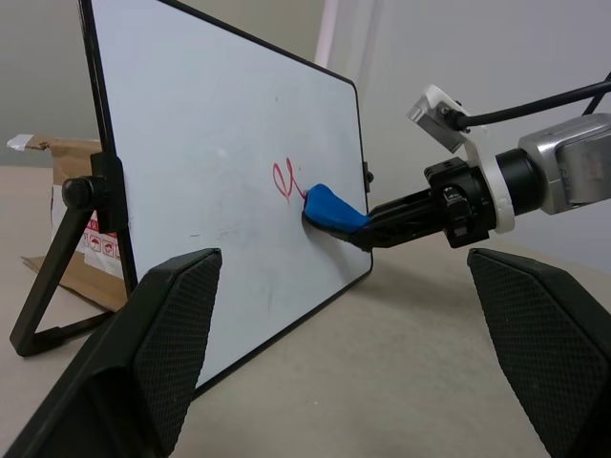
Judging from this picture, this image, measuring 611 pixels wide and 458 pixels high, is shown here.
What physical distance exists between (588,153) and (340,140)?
0.20m

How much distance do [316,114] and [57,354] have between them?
10.42 inches

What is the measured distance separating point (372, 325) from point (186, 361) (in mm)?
263

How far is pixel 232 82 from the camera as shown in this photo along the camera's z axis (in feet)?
0.80

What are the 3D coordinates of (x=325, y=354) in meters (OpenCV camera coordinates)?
(0.013, 0.091, 0.275)

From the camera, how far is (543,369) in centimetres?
7.2

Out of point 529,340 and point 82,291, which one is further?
point 82,291

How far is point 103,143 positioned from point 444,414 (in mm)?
247

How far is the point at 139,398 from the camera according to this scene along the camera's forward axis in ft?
0.20

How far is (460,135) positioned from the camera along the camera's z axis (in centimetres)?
27.4

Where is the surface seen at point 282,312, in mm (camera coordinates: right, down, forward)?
(-19, 63, 287)

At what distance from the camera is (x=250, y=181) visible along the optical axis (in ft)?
0.85

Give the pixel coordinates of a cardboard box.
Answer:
[95,279]

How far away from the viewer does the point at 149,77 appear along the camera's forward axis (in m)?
0.19

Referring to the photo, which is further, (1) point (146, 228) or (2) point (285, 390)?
(2) point (285, 390)

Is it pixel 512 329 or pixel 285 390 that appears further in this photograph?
pixel 285 390

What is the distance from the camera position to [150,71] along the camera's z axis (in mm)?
192

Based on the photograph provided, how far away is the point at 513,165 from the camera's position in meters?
0.26
